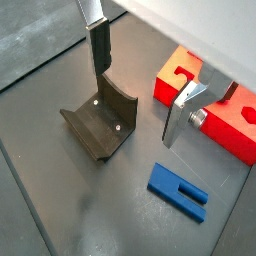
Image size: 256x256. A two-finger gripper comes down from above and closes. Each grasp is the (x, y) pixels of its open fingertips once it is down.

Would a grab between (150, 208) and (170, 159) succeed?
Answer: Yes

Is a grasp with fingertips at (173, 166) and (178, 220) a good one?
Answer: Yes

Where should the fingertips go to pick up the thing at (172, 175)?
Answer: [[171, 212], [181, 173]]

